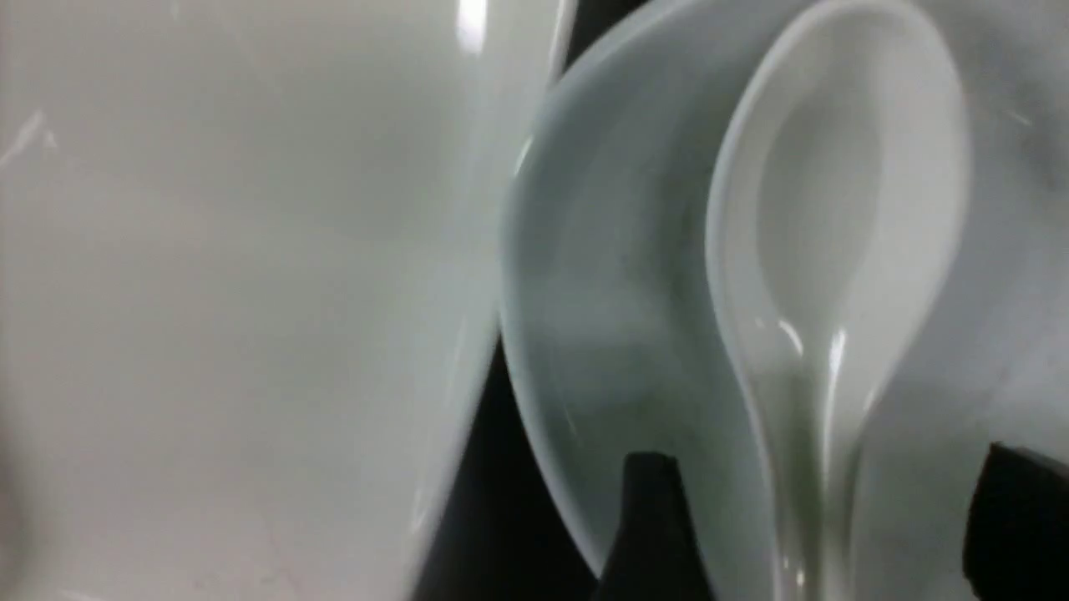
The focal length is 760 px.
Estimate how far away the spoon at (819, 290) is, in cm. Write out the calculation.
Real size: about 4.0 cm
Edges: (706, 256), (922, 322)
Apparent size = sqrt((922 - 706)^2 + (322 - 256)^2) = 226 px
Distance from the camera = focal length * real size / apparent size = 760 * 4.0 / 226 = 13.5 cm
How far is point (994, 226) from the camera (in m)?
0.14
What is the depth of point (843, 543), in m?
0.14
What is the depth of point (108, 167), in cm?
13.6
